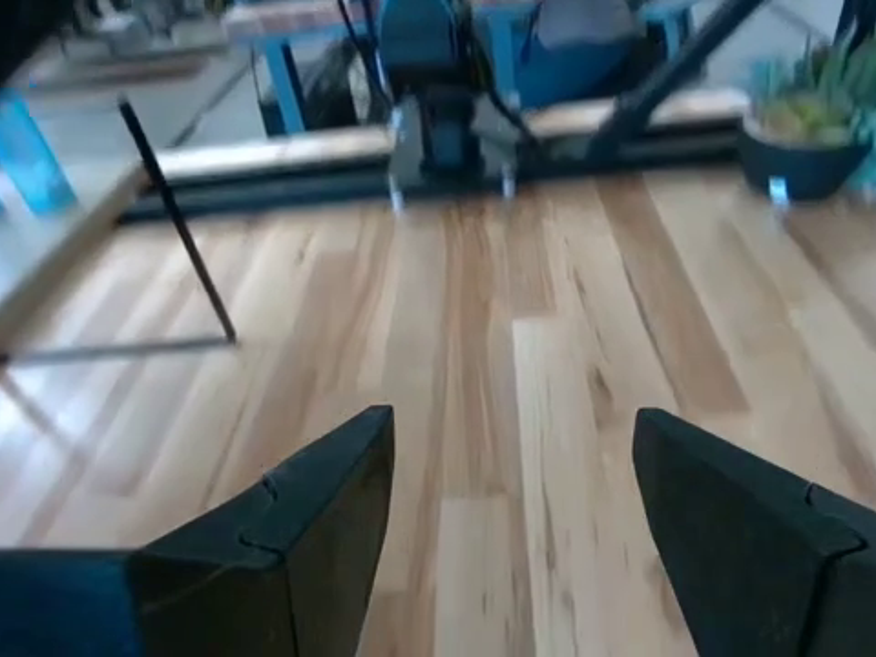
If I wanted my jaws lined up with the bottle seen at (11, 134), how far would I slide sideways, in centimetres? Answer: left 23.4
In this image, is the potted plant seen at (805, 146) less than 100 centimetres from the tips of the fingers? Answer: Yes
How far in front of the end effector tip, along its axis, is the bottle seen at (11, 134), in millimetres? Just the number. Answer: 203
